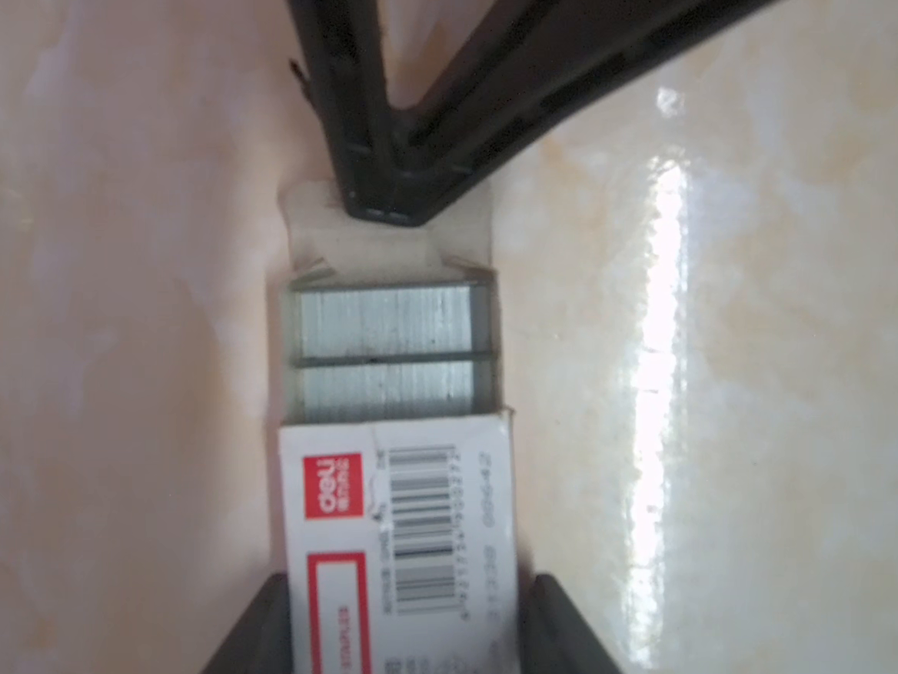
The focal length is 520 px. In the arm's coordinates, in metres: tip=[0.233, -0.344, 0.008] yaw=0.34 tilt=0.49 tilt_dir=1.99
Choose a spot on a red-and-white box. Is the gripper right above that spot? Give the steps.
Red-and-white box: pixel (399, 494)
Going straight down, the gripper lands at: (406, 607)
Gap right in the image ≈ -0.001 m
Gap up in the image ≈ 0.022 m
Image right, in the arm's axes = (cos(yaw), sin(yaw)) = (cos(0.34), sin(0.34)) = (0.943, 0.333)
Image up, in the arm's axes = (-sin(yaw), cos(yaw)) = (-0.333, 0.943)
Move = gap right · image right + gap up · image up = -0.001 · (0.943, 0.333) + 0.022 · (-0.333, 0.943) = (-0.008, 0.020) m
Goal = tip + move = (0.233, -0.344) + (-0.008, 0.020) = (0.225, -0.324) m
Length of the move = √((-0.008)² + 0.020²) = 0.022 m
Lined up (within 0.02 m)? 0.022 ≥ 0.02, so no
